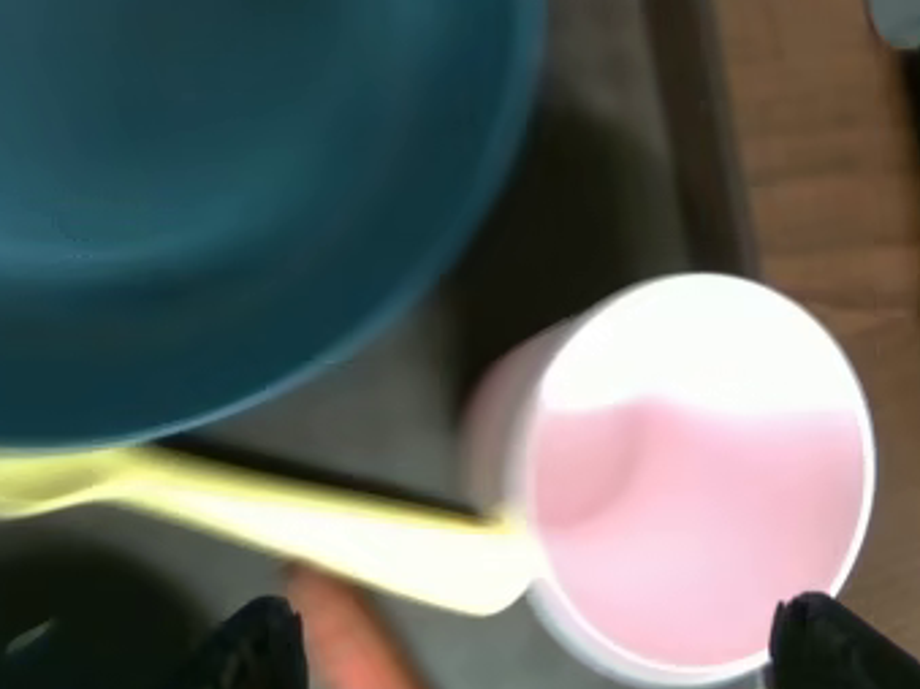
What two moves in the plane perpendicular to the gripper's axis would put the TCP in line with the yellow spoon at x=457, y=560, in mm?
Left 19 millimeters, down 82 millimeters.
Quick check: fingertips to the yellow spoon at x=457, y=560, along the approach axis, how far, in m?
0.108 meters.
